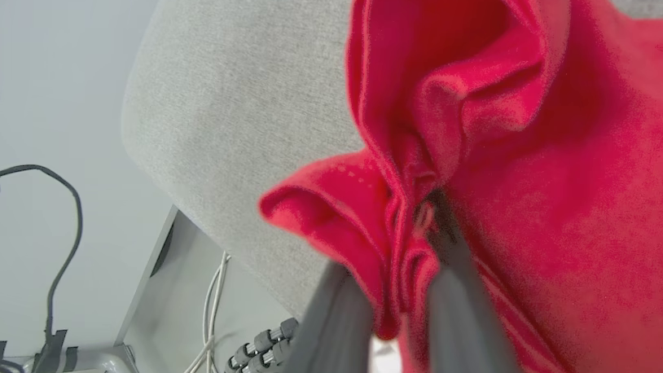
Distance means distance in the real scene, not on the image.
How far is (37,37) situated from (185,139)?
0.539m

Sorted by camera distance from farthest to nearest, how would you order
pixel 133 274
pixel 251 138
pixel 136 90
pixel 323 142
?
pixel 133 274 → pixel 136 90 → pixel 251 138 → pixel 323 142

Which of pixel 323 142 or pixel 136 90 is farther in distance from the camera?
pixel 136 90

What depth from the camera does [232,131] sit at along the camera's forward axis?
30.6 centimetres

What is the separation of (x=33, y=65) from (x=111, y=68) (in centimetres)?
11.4

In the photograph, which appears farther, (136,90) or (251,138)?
(136,90)

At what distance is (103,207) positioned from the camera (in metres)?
0.910

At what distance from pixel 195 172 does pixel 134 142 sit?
0.150 metres

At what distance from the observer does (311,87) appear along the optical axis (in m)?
0.247

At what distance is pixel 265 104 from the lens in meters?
0.282

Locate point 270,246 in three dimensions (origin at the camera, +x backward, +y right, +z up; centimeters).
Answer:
(-25.1, -3.5, -3.5)

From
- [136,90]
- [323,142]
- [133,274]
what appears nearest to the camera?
[323,142]

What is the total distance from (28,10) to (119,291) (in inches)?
26.70

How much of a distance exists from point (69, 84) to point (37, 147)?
0.405 feet

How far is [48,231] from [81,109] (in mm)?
264

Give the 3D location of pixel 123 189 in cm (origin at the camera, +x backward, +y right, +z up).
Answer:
(-90.0, -42.8, -0.3)

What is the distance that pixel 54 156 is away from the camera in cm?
79.0

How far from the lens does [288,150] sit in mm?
255

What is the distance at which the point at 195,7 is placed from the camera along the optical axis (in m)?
0.411

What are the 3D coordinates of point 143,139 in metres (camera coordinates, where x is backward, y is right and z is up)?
(-0.426, -0.185, 0.048)

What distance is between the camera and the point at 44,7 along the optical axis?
0.693 metres

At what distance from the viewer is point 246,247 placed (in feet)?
0.881
